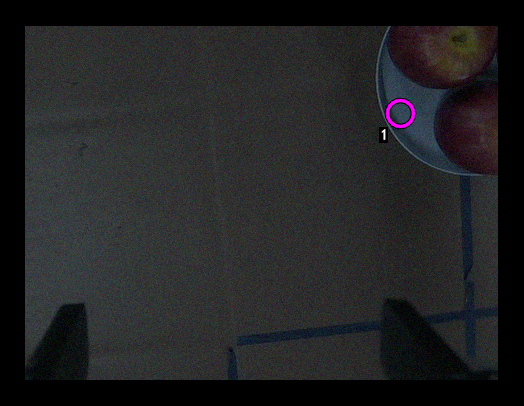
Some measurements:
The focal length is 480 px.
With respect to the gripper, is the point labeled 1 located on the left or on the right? right
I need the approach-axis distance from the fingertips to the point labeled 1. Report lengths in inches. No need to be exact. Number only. 11
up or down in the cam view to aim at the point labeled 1 up
